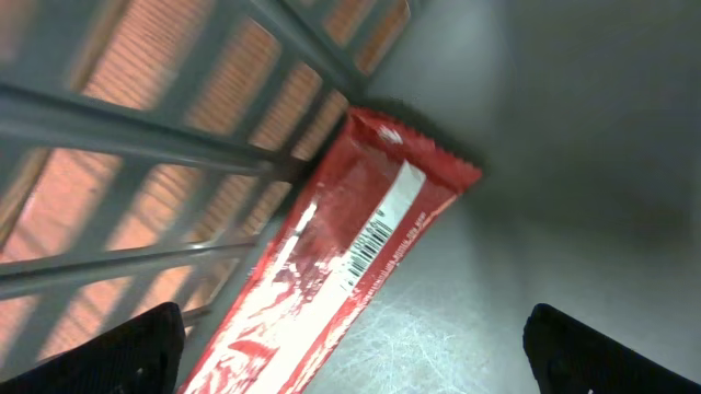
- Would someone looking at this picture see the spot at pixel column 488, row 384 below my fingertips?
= Yes.
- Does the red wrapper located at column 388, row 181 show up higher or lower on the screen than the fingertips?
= Higher.
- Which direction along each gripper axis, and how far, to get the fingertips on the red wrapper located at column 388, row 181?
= Right by 1.3 cm; up by 2.2 cm; forward by 4.6 cm.
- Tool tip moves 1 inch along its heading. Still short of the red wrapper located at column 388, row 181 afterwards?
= Yes.
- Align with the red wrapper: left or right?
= right
